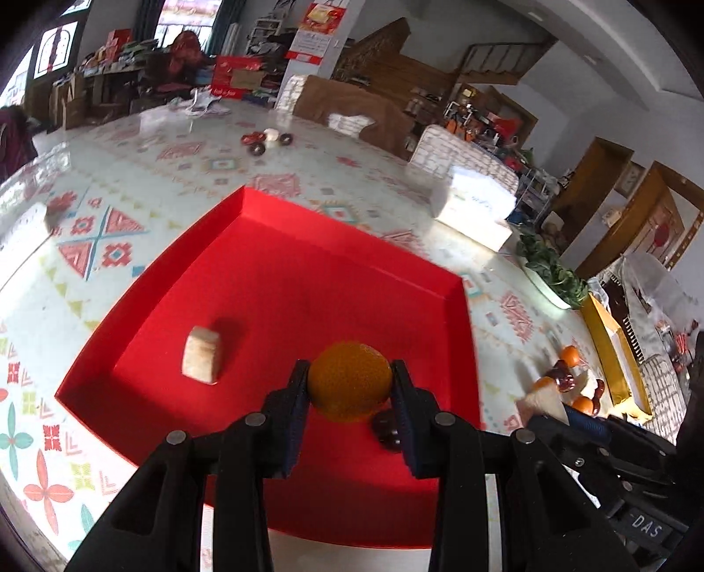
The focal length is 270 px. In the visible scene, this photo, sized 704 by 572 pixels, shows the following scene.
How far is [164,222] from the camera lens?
20.6 centimetres

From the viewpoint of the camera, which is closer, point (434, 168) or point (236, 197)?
point (236, 197)

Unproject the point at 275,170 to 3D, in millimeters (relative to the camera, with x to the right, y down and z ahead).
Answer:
(-107, -179, 344)

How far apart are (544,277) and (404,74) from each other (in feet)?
13.42

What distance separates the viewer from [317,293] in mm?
215

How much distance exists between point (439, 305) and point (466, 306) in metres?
0.04

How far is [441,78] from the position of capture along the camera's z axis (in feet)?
9.80

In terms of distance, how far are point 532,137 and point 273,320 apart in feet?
16.95

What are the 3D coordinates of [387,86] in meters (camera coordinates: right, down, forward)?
(0.506, -2.893, 2.869)

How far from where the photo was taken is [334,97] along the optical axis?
0.71 metres

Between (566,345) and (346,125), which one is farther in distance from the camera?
(346,125)

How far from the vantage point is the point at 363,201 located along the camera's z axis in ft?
1.20

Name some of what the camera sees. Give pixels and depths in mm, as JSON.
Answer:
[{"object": "round orange tangerine", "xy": [350, 385], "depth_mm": 96}, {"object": "shallow red tray", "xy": [458, 335], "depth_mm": 217}]

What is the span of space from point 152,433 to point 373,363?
0.12 m

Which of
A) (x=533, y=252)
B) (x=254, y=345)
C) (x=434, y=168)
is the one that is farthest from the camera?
(x=434, y=168)

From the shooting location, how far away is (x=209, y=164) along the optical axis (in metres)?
0.30

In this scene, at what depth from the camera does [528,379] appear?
246mm

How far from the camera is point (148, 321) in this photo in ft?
0.47
